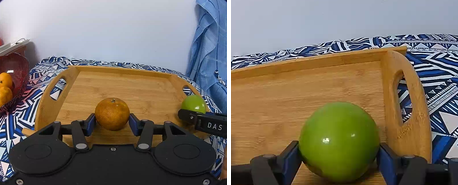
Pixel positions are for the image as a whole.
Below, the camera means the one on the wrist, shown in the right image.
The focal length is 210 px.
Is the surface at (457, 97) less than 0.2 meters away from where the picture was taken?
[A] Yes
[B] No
B

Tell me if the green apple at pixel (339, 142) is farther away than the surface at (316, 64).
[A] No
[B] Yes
A

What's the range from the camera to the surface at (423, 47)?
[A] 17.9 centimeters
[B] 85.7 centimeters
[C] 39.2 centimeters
C

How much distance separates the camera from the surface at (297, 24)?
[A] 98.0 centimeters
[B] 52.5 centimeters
B

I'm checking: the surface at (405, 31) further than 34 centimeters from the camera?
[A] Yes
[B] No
A

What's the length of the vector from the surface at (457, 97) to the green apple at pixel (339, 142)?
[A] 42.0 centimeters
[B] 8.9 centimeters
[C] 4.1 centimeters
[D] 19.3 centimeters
D

